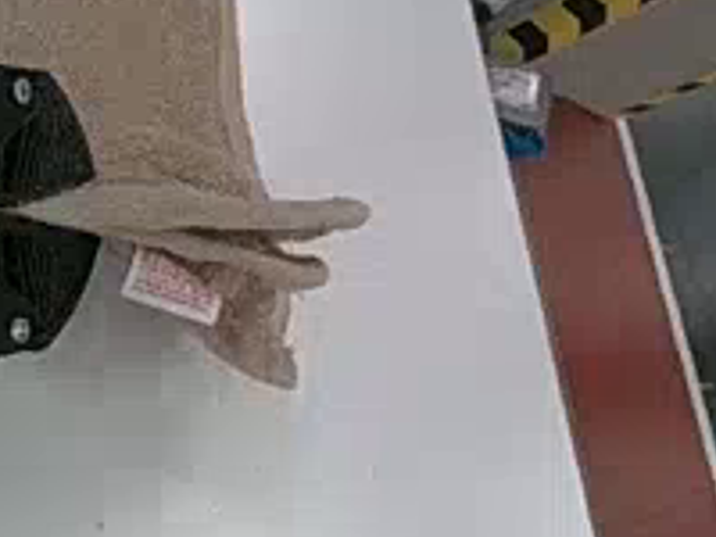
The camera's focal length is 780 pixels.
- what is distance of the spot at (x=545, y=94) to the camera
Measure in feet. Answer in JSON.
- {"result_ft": 7.3}
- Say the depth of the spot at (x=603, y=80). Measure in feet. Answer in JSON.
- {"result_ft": 8.4}
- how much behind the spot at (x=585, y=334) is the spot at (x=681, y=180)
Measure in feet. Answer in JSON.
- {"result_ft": 3.6}
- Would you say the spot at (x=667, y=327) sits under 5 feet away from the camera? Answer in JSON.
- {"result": false}
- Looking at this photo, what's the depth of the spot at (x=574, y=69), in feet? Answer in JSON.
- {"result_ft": 8.0}
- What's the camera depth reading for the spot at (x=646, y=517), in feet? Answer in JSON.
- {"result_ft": 7.2}
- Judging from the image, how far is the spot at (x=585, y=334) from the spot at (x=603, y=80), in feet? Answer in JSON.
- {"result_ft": 2.9}
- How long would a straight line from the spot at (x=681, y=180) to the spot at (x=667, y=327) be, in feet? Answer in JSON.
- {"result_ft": 3.0}
